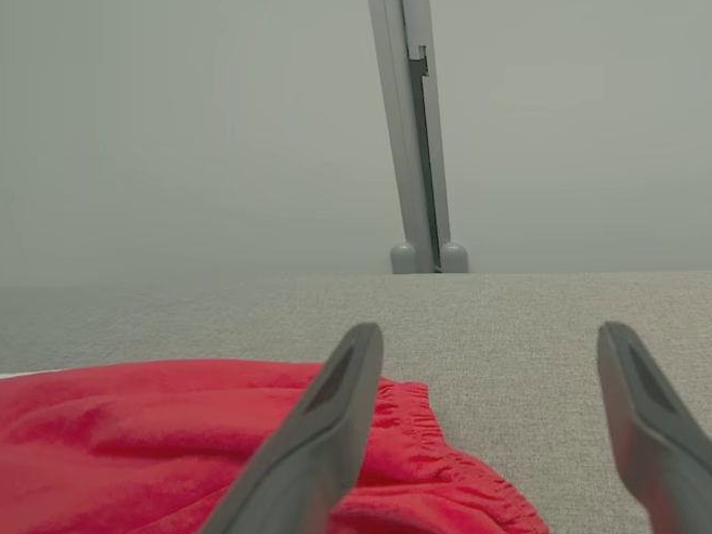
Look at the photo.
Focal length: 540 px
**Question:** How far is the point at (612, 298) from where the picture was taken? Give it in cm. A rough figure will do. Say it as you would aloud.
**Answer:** thirty-seven centimetres

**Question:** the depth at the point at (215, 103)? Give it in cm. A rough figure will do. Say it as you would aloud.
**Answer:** seventy-six centimetres

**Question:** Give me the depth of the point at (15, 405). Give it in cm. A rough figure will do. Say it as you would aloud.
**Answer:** thirty-five centimetres

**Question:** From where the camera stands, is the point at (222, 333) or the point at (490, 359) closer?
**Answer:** the point at (490, 359)

